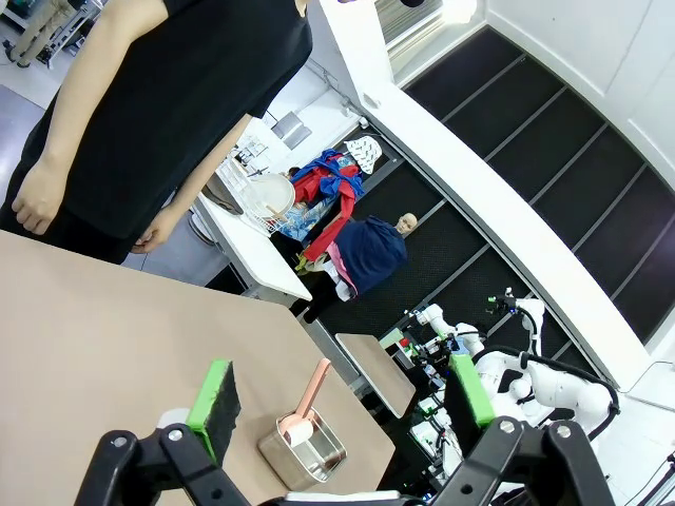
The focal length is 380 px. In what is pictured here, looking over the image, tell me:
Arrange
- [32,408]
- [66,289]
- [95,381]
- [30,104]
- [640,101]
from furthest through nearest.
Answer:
[640,101] → [30,104] → [66,289] → [95,381] → [32,408]

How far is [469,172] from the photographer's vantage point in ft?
13.639

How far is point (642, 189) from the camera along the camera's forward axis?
350.1cm

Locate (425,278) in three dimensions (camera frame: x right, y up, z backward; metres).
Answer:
(1.050, -0.230, -4.413)

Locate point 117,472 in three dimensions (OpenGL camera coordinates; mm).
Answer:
(-57, -56, -78)

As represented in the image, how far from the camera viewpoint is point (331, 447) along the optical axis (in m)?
0.669

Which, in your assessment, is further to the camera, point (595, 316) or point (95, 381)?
point (595, 316)

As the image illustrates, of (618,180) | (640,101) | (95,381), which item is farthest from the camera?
(618,180)

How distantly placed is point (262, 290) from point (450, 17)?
454.5 cm

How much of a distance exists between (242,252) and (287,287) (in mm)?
273

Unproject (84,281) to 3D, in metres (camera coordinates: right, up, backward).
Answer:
(-0.367, -0.033, -0.478)

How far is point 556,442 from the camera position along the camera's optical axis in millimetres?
85

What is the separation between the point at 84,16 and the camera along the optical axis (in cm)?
261.1

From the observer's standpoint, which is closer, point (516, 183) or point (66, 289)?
point (66, 289)

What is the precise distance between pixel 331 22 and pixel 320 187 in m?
1.928

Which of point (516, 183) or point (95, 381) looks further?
point (516, 183)

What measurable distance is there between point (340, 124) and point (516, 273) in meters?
2.816

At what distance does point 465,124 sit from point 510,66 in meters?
1.131

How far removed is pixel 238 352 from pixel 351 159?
2057 mm

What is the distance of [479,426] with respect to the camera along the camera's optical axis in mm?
102

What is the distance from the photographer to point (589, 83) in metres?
3.542

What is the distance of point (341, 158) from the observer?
2.547m

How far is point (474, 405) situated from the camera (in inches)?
4.38
